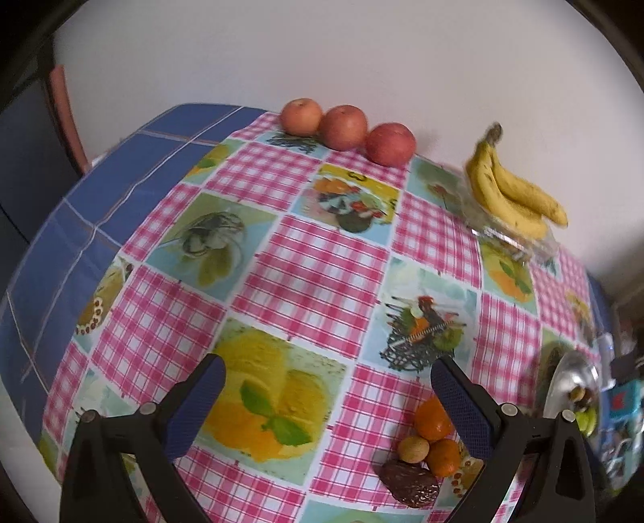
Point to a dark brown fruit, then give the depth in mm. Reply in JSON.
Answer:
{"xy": [410, 484], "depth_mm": 136}

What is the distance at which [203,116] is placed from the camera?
1.264ft

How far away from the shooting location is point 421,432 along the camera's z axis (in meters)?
0.166

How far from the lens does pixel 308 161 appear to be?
32.6cm

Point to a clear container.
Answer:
(511, 237)

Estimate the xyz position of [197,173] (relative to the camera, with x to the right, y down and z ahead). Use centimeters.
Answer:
(-18.1, -15.3, 29.0)

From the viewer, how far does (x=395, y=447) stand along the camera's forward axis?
0.175m

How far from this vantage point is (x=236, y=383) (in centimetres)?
18.4

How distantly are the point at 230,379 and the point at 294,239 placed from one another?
0.153 metres

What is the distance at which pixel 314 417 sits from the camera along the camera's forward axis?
0.594ft

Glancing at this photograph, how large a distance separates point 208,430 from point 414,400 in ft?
0.596

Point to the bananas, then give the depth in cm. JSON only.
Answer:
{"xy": [511, 189], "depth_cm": 26.0}

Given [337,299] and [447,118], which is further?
[447,118]

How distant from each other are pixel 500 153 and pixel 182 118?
636 mm

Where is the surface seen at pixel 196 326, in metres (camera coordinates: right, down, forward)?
(-0.117, 0.040, 0.200)

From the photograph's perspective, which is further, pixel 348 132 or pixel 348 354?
pixel 348 132

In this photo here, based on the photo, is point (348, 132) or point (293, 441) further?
point (348, 132)

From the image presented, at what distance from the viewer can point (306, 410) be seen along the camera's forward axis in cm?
18.3

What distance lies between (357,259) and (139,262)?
243 mm

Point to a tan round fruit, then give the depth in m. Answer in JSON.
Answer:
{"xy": [413, 449], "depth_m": 0.158}

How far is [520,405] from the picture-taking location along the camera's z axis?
0.652 ft

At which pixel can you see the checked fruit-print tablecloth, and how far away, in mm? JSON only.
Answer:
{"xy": [322, 261], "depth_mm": 250}
